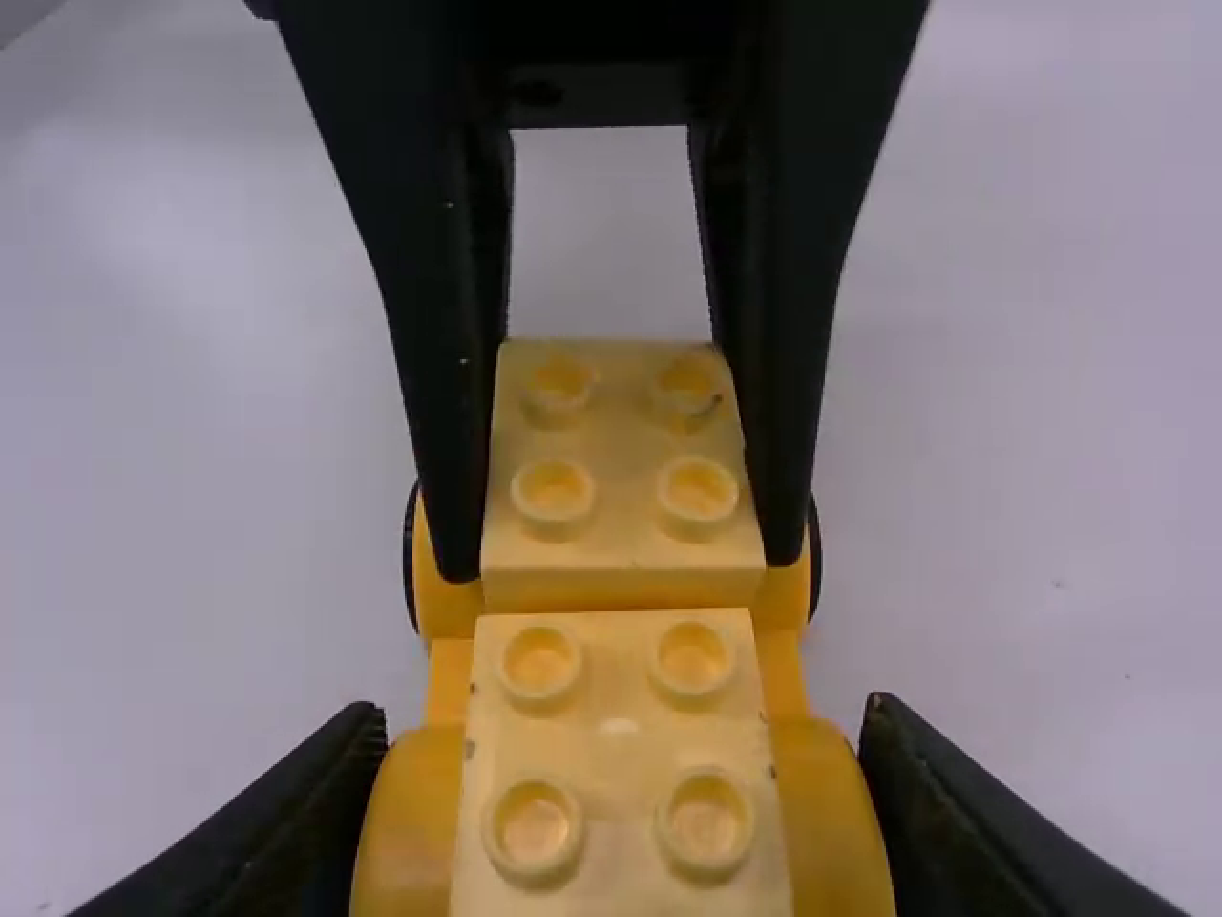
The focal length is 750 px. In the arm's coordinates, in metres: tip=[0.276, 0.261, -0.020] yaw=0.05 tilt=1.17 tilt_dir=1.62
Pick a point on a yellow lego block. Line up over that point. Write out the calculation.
Yellow lego block: pixel (621, 768)
Going straight down, the gripper lands at: (618, 741)
Error right in the picture: about 0.000 m
Error up in the picture: about -0.011 m
Picture right, in the arm's axes = (cos(yaw), sin(yaw)) = (cos(0.05), sin(0.05)) = (0.999, 0.050)
Picture up, in the arm's axes = (-sin(yaw), cos(yaw)) = (-0.050, 0.999)
Move = error right * picture right + error up * picture up = 0.000 * (0.999, 0.050) + (-0.011) * (-0.050, 0.999) = (0.001, -0.011) m
Goal = tip + move = (0.276, 0.261) + (0.001, -0.011) = (0.277, 0.250) m
Distance to move = sqrt(0.001^2 + (-0.011)^2) = 0.011 m
Lined up already (within 0.02 m)? 0.011 < 0.02, so yes
